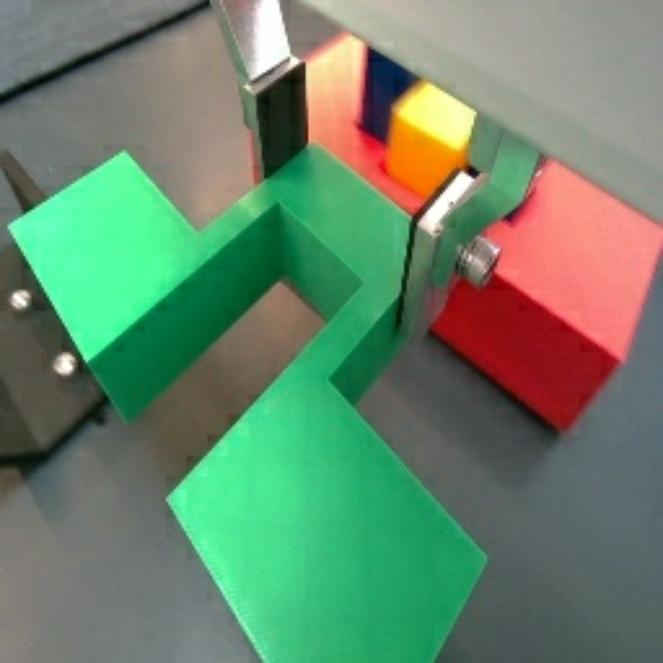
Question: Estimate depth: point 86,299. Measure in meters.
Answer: 0.141

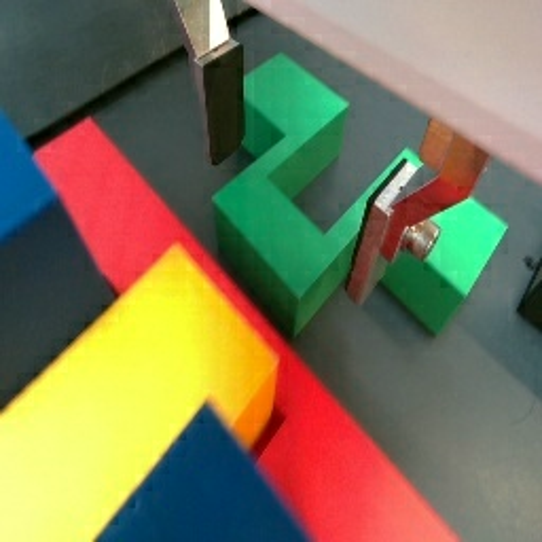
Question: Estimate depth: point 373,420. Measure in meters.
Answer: 0.150

